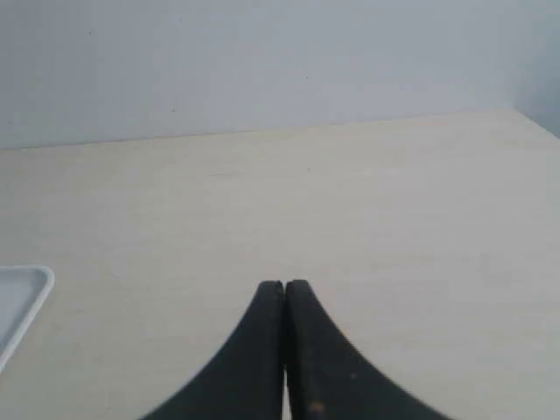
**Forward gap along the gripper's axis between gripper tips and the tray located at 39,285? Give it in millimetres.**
249 mm.

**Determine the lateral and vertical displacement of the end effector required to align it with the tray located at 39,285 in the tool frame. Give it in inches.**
8.7 in to the left, then 5.9 in down.

